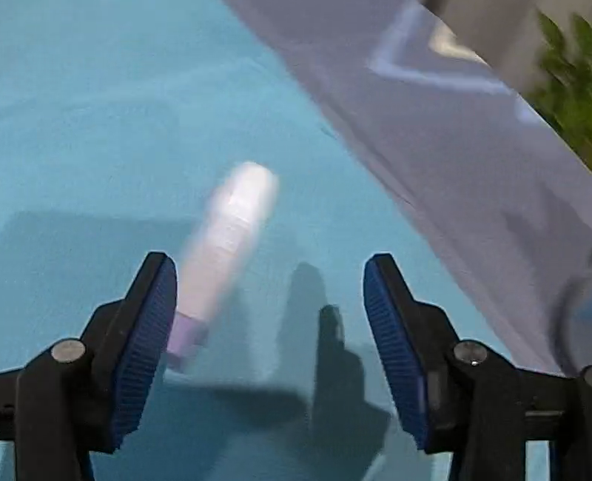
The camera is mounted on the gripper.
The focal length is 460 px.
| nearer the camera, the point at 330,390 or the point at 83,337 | point at 83,337 |
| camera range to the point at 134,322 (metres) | 0.086 |
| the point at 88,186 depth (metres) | 0.165 |
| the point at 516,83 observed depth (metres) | 0.726 |
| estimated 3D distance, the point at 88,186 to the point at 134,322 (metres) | 0.100 |
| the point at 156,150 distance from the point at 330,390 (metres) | 0.118 |
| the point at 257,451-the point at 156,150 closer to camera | point at 257,451 |
